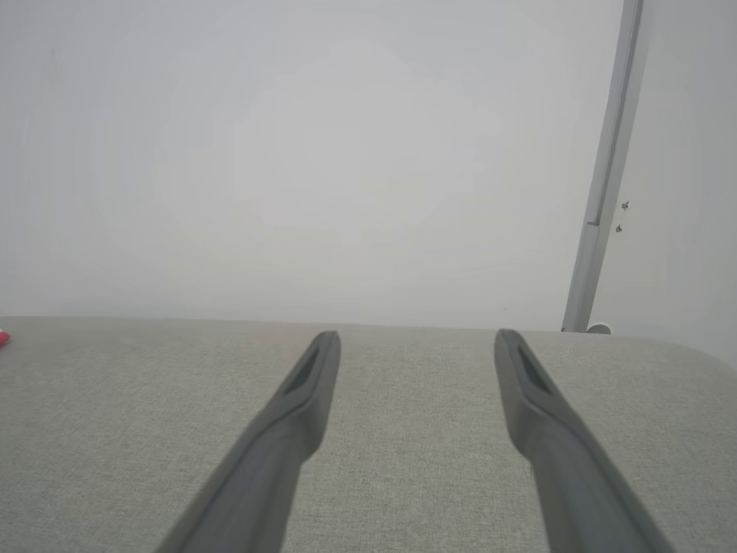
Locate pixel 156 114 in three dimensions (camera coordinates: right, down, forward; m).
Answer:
(-0.307, -0.236, 0.577)

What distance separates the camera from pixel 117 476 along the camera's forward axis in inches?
11.24

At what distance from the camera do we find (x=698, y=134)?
0.512 m

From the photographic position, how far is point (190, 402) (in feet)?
1.165

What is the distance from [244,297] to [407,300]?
0.283 meters

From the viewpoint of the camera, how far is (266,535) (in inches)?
2.62

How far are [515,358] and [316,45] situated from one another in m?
0.556

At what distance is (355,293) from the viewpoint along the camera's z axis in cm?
66.3

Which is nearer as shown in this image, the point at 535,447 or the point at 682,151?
the point at 535,447

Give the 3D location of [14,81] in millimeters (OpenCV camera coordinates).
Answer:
(-515, -285, 576)

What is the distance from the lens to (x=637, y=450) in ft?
0.923

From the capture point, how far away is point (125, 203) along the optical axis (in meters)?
0.637

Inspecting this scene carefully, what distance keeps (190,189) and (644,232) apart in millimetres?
731

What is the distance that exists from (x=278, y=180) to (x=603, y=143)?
1.628 feet

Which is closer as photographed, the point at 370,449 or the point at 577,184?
the point at 370,449

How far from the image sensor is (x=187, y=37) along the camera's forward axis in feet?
1.739

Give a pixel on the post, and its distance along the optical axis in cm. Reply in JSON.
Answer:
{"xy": [604, 177], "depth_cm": 55.1}

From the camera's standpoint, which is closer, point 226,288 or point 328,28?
point 328,28
